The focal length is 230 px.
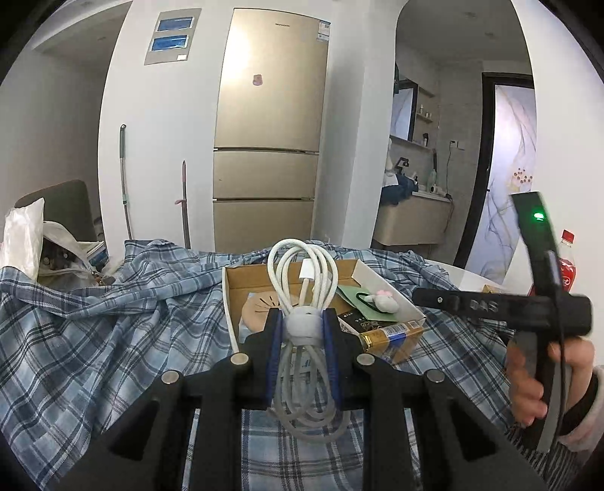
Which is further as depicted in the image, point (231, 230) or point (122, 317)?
point (231, 230)

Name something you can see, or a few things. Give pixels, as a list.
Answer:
- box (228, 302)
- cable (301, 298)

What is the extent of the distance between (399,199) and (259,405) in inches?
61.22

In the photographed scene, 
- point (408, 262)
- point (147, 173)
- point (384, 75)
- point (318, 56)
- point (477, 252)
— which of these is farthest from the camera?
point (477, 252)

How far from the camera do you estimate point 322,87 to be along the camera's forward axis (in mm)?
950

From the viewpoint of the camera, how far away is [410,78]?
149.6 cm

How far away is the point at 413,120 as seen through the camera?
1689 millimetres

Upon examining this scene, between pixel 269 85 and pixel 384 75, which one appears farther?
pixel 384 75

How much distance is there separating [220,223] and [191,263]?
73.6 cm

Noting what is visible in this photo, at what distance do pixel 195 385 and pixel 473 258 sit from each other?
2.266 m

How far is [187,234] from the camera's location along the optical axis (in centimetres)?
123.2

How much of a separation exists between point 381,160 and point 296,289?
124.7 cm

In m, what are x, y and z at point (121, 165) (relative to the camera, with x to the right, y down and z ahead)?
(-1.234, -0.612, 1.137)

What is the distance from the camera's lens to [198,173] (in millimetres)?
1389

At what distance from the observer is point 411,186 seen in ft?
4.593

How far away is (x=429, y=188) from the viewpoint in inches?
74.62

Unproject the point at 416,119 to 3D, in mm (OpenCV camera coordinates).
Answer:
(1061, -1251, 1686)

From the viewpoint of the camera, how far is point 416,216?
1552 mm
